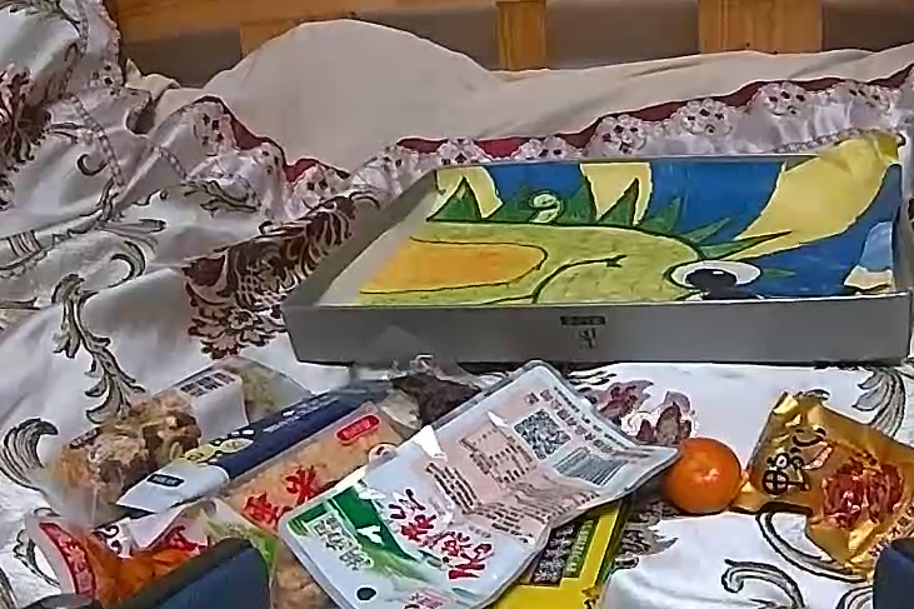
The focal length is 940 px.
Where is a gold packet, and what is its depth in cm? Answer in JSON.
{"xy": [854, 484], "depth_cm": 36.3}
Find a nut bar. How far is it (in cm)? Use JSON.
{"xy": [140, 443], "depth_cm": 38.9}
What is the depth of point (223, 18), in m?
0.823
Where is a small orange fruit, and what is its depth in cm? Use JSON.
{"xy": [702, 474], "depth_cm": 38.2}
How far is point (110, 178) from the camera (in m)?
0.657
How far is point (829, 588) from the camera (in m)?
0.329
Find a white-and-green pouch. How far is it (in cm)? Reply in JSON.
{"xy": [462, 510], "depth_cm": 37.2}
